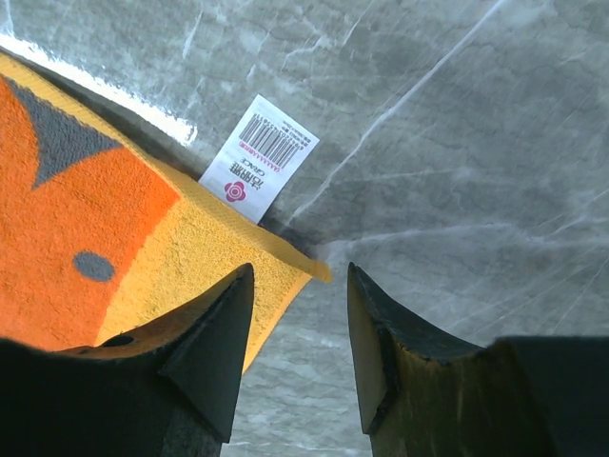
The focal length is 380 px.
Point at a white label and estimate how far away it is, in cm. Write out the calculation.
Position in the image: (267, 147)
Opposite edges: (226, 202), (289, 117)
Size in the image = sqrt((289 - 226)^2 + (202 - 117)^2) = 106 px
True size ≈ 4.7 cm
Distance from the camera = focal length * true size / size in the image = 380 * 4.7 / 106 = 16.8 cm
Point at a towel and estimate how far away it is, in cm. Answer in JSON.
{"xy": [112, 238], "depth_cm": 17.8}
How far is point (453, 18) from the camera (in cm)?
13.0
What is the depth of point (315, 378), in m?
0.223
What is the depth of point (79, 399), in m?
0.046
